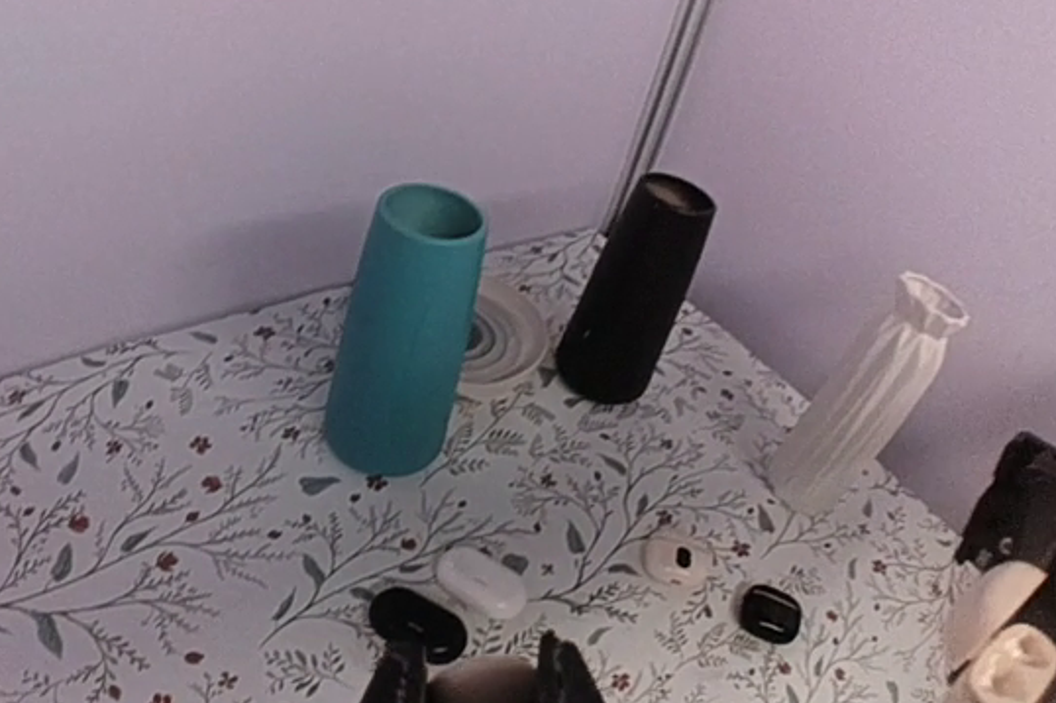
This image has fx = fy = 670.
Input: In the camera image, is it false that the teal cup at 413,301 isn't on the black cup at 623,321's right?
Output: No
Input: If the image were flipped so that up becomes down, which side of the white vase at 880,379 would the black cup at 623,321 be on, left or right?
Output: Left
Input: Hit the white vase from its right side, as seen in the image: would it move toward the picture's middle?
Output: Yes
